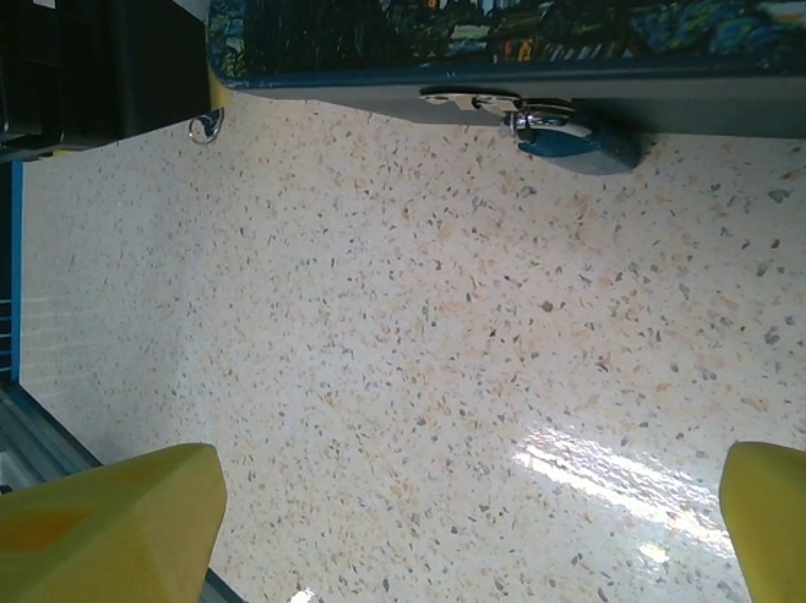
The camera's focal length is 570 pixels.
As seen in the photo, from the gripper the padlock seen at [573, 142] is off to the right.
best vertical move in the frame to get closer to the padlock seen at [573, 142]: up
